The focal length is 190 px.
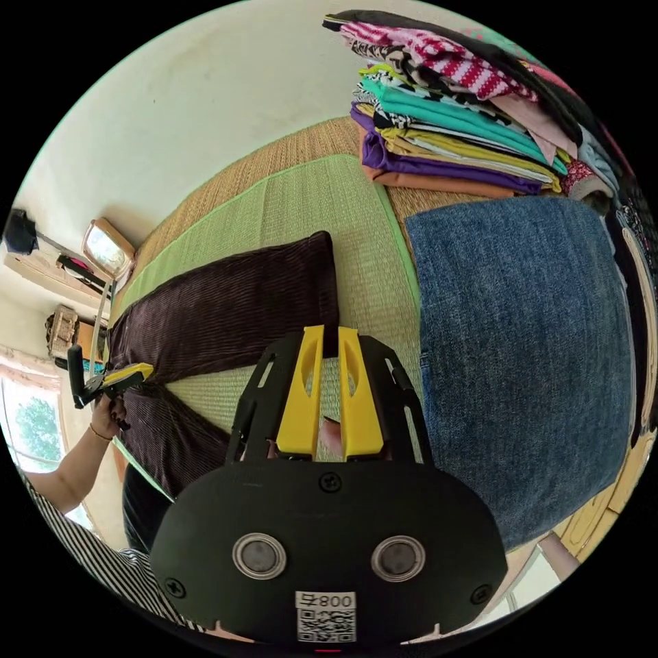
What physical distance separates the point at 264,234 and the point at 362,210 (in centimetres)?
15.7

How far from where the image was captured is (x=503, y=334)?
0.363 feet

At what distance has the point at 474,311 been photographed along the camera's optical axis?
0.119 meters

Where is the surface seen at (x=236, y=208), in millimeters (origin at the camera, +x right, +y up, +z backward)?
(-201, 272, -329)

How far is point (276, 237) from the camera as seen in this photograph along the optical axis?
0.263 m

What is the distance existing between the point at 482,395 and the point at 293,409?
0.139 meters

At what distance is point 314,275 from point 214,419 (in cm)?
24.0

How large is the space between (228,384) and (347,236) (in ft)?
0.818

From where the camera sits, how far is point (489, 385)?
11.4 centimetres

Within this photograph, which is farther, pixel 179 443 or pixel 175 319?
pixel 175 319

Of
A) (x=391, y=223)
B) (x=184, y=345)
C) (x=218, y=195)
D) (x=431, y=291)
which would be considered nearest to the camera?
(x=431, y=291)

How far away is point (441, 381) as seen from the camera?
12.9cm

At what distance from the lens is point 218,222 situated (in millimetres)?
338

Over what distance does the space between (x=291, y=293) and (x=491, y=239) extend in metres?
0.208

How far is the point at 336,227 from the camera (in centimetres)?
23.3

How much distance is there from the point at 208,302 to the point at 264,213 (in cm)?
18.2

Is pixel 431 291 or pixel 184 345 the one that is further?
pixel 184 345

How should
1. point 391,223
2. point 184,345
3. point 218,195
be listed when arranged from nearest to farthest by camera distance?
point 391,223 < point 184,345 < point 218,195

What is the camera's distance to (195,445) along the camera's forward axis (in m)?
0.225

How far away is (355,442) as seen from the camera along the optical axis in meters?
0.062

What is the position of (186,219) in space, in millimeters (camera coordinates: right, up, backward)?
(-433, 348, -418)

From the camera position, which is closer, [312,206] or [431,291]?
[431,291]

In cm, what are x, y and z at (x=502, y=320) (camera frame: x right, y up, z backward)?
(13.1, 1.1, -11.1)
